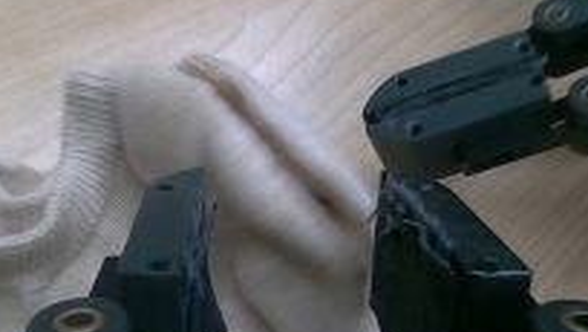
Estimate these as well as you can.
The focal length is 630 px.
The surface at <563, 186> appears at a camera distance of 22.0cm.
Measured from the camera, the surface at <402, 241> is 9.7cm away.
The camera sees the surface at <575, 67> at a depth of 15.6cm.
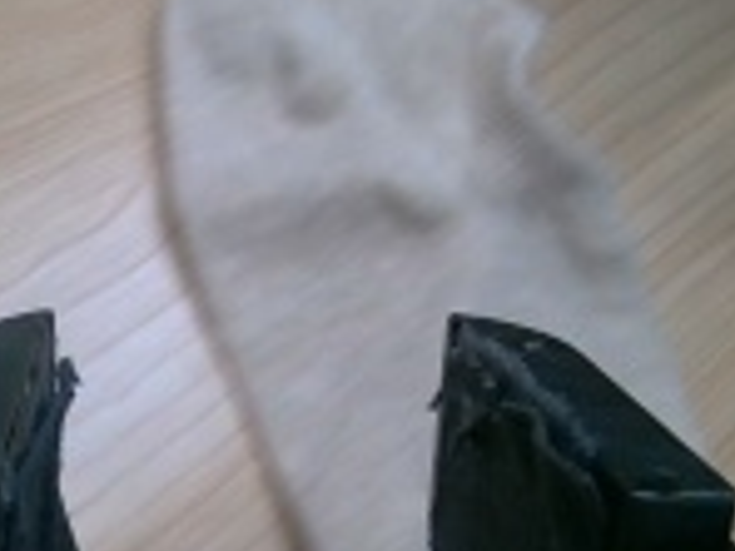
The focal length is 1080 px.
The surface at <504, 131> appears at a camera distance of 23.0cm.
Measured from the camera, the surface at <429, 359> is 20.0cm away.
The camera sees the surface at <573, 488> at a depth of 8.3cm.
